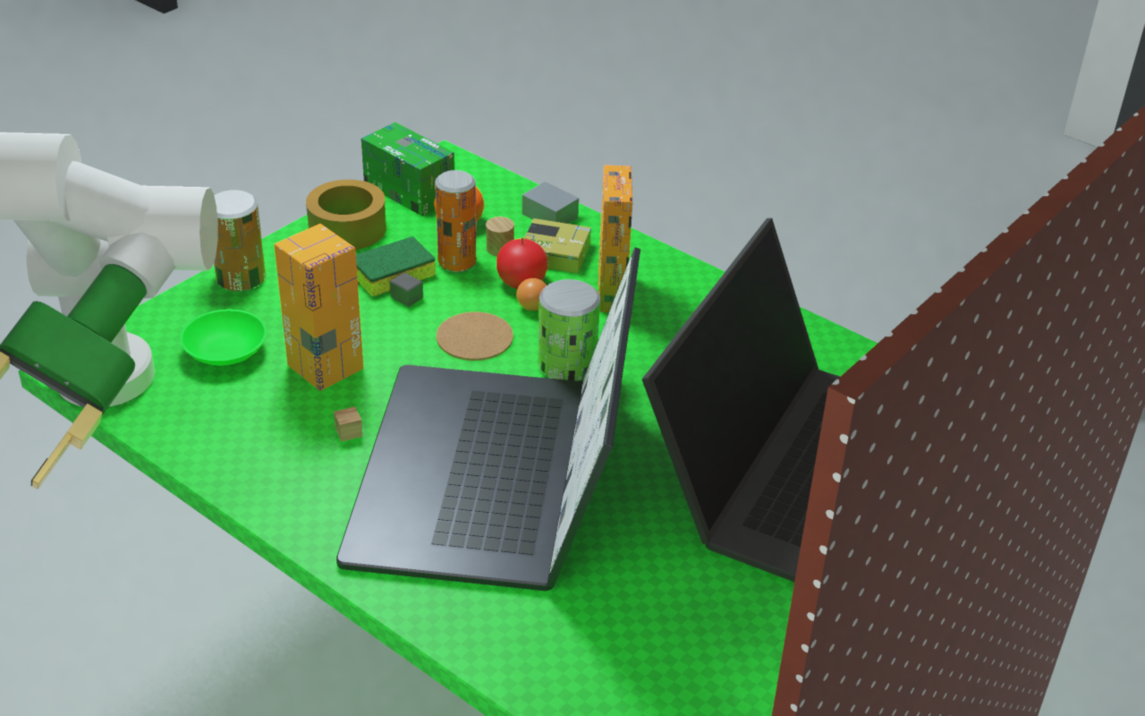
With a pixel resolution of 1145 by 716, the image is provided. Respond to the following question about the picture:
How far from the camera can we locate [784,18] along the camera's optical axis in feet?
14.08

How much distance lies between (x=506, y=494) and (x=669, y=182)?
1.99 metres

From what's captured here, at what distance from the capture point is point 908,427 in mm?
1080

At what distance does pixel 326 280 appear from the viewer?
1765 millimetres

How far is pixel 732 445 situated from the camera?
170.0 centimetres

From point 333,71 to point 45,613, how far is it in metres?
1.91

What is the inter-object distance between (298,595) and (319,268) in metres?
0.93

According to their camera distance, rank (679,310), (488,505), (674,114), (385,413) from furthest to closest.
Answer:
(674,114) > (679,310) > (385,413) > (488,505)

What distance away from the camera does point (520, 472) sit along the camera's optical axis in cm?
172.7

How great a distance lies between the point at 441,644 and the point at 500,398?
1.251 feet

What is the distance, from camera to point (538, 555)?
5.333ft

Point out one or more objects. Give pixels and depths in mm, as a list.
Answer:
- ball [530, 294]: 1963 mm
- can [239, 242]: 1955 mm

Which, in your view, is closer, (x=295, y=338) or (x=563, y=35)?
(x=295, y=338)

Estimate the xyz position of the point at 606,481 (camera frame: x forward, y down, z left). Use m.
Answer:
(1.738, 0.141, -0.039)

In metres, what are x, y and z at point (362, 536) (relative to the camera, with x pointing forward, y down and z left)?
(1.640, 0.193, 0.227)

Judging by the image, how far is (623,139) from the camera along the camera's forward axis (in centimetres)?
373.0

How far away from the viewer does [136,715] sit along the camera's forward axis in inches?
91.05

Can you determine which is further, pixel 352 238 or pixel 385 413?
pixel 352 238
